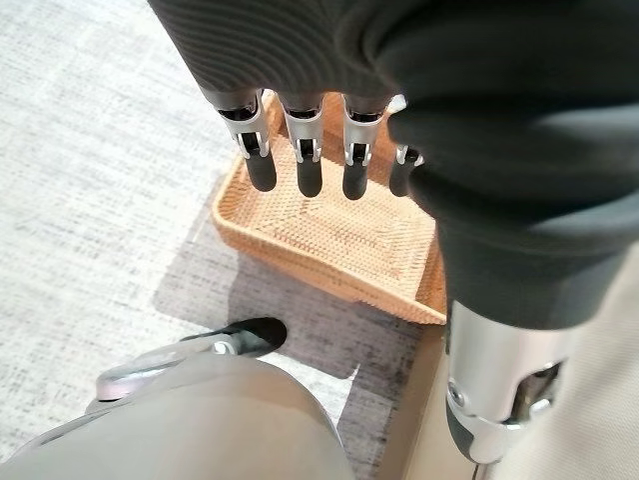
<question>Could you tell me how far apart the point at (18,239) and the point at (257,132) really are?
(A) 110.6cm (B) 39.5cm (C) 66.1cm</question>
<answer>C</answer>
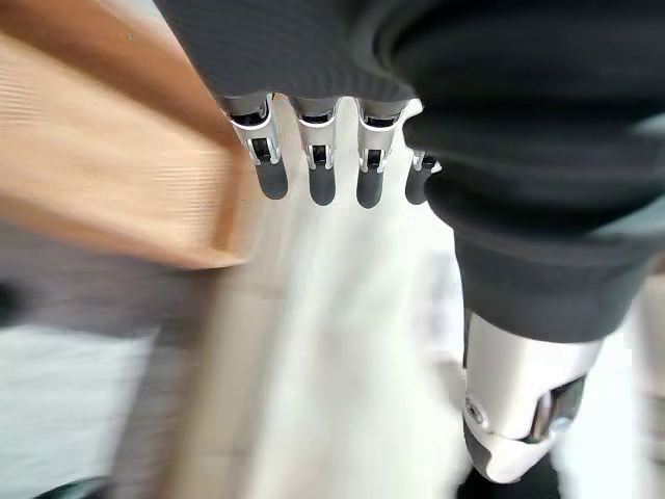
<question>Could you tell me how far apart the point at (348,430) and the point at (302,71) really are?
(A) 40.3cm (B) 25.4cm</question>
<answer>A</answer>
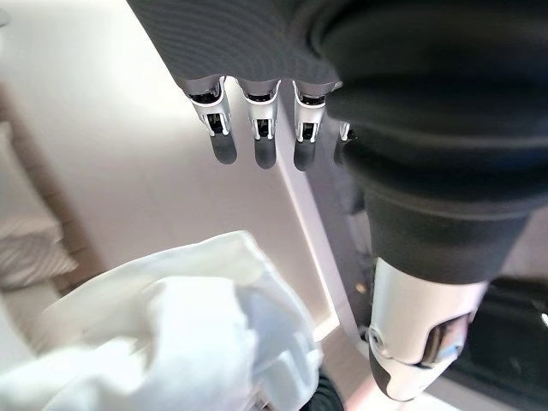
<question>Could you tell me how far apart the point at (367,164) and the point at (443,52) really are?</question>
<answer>2.7cm</answer>
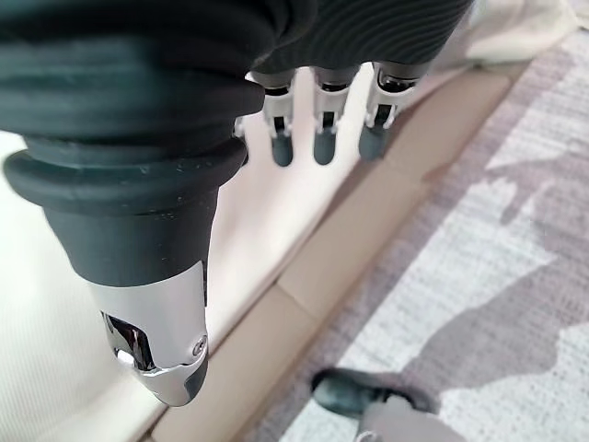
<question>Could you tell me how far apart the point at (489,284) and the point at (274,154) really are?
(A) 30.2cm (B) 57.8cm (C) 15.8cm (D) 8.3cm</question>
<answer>B</answer>
